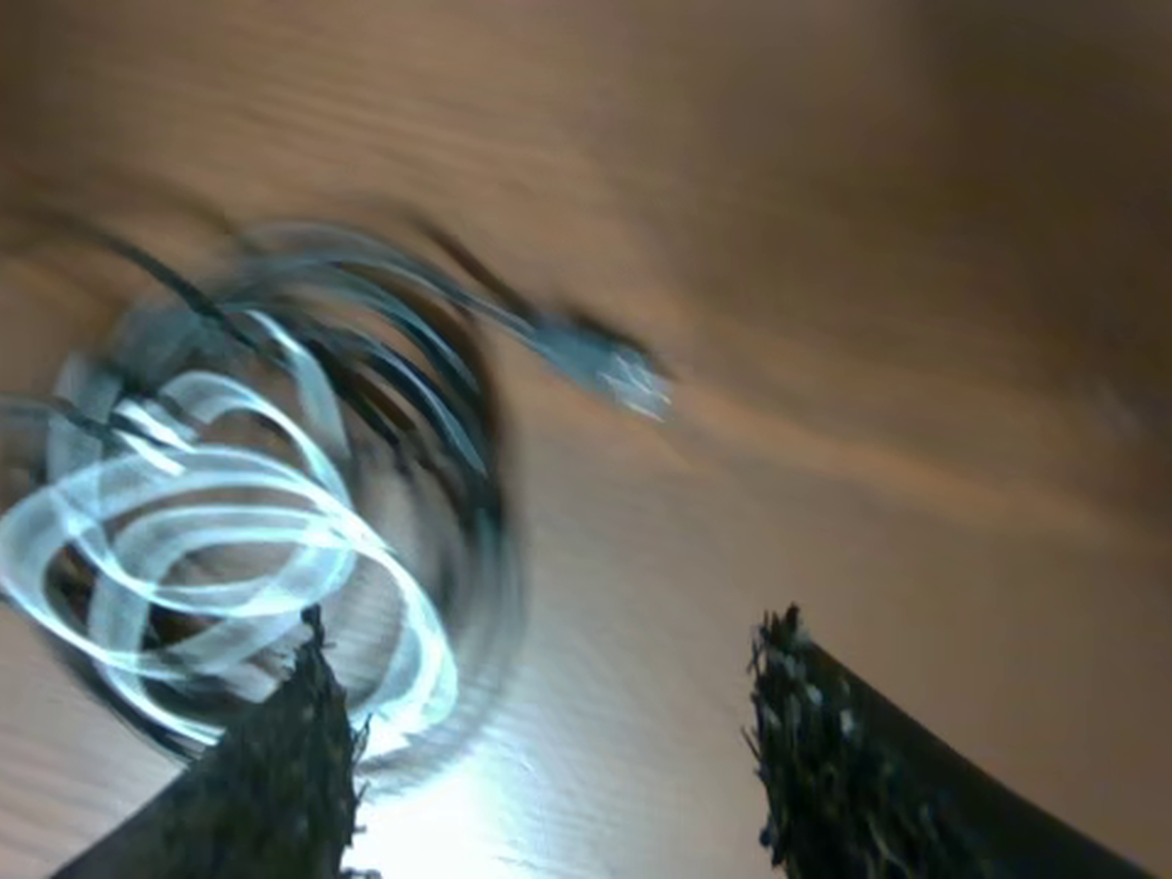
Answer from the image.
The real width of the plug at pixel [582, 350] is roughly 1.9 cm.
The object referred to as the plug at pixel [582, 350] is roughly 4.8 cm long.
